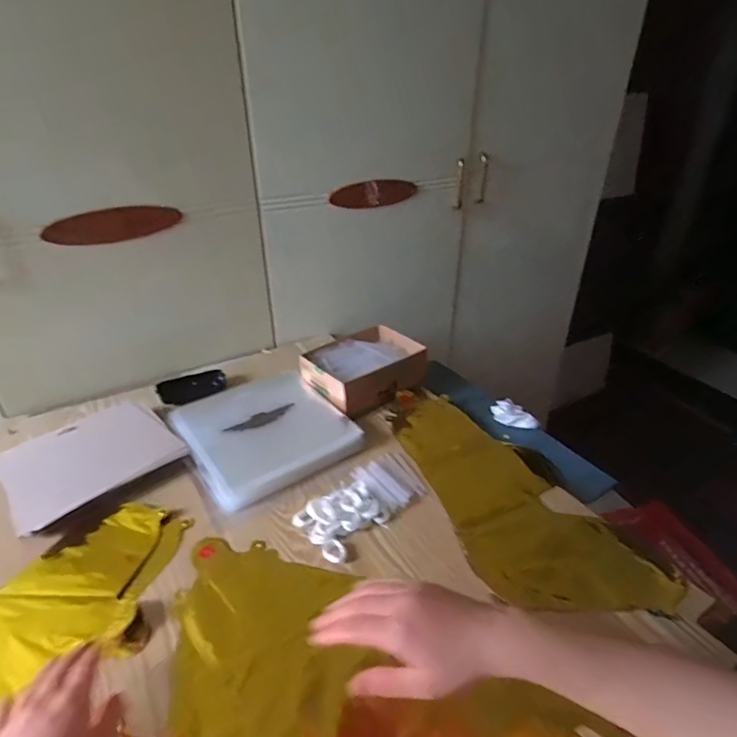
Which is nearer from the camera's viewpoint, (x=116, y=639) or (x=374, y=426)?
(x=116, y=639)

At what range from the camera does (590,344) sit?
1.253m

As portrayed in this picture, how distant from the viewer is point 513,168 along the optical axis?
3.431 feet

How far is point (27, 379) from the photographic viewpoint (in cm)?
78.7

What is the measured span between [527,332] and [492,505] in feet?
2.087

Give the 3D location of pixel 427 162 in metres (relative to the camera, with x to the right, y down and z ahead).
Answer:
(0.133, -0.464, 1.070)

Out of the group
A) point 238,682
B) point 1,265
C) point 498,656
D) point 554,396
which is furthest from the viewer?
point 554,396

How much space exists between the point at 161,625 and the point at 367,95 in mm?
1086

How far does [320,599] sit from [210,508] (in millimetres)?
198

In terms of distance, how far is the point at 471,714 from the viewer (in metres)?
0.417

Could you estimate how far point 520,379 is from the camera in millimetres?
1342

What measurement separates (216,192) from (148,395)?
374 mm

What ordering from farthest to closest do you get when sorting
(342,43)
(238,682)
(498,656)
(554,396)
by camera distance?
1. (554,396)
2. (342,43)
3. (238,682)
4. (498,656)

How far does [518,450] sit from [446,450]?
0.111 m

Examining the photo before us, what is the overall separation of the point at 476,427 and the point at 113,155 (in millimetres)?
763

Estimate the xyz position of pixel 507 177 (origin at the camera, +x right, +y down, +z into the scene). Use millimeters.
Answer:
(305, -421, 1047)

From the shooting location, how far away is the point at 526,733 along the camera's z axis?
404mm

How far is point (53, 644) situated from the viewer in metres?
0.455

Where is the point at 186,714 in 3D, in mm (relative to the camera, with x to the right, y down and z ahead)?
(-156, 298, 410)

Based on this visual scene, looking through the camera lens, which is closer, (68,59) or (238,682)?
(238,682)

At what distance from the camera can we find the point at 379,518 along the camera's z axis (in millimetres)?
591

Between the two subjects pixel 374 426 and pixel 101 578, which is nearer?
pixel 101 578

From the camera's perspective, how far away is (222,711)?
1.354ft
